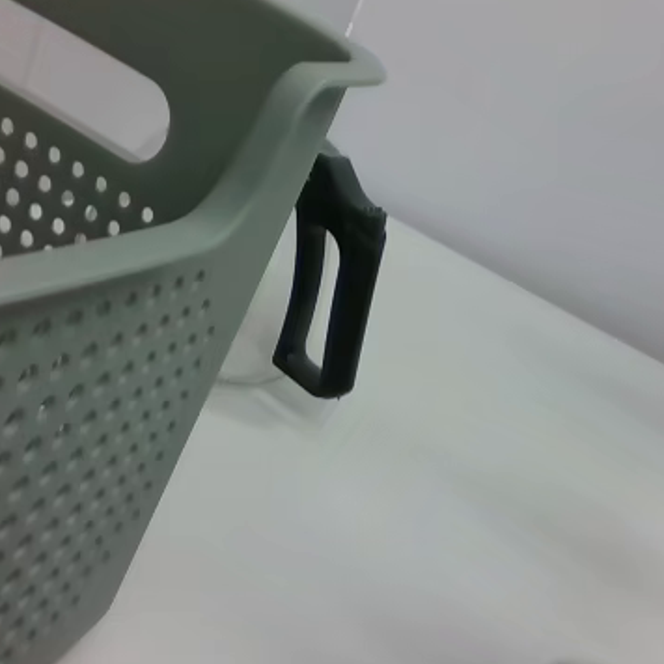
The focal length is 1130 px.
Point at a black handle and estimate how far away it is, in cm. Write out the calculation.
Pixel: (332, 204)
Endpoints: (315, 395), (350, 161)
Apparent size = sqrt((350 - 315)**2 + (395 - 161)**2) = 237 px
Actual size ~ 10.7 cm
Distance from the camera = focal length * actual size / apparent size = 1130 * 10.7 / 237 = 51.0 cm
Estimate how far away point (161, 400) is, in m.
0.284
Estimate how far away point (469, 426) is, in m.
0.615
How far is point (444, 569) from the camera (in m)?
0.479
